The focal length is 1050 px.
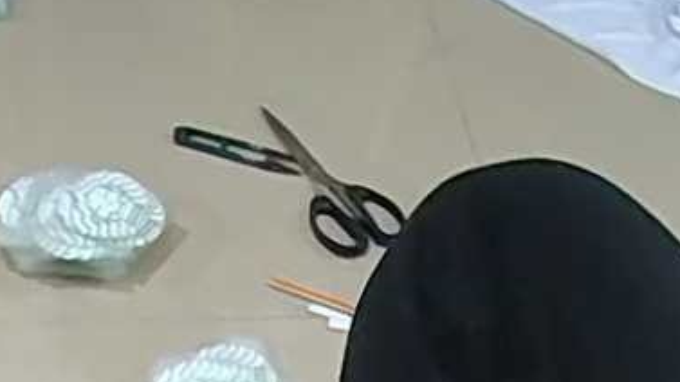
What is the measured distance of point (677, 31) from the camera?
108.1 cm

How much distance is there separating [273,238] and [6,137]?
24.5 centimetres

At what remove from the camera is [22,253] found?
29.39 inches

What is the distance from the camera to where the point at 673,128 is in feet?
3.22

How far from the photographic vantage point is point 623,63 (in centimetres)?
104.3

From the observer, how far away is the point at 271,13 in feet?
3.72

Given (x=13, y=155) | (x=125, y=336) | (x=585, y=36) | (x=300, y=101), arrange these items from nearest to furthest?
(x=125, y=336) → (x=13, y=155) → (x=585, y=36) → (x=300, y=101)

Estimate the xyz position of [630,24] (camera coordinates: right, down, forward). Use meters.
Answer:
(0.297, -0.171, 1.090)

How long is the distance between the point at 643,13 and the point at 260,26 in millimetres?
404

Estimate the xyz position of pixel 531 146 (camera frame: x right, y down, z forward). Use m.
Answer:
(0.182, -0.042, 1.013)

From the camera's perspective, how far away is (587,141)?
3.214ft

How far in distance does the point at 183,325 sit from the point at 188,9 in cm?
52.6

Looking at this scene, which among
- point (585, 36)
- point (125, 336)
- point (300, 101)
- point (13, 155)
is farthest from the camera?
point (300, 101)

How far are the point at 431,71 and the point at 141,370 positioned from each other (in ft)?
1.52

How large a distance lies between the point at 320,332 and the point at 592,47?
1.546 feet

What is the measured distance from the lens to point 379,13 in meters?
1.07

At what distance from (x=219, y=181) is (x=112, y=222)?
5.16 inches

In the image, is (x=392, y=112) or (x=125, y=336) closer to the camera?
(x=125, y=336)

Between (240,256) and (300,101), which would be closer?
(240,256)

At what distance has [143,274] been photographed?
779mm

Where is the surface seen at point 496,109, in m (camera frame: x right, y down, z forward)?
(0.150, -0.079, 1.011)

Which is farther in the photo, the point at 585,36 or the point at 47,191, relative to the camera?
the point at 585,36

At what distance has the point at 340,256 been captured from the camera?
819mm
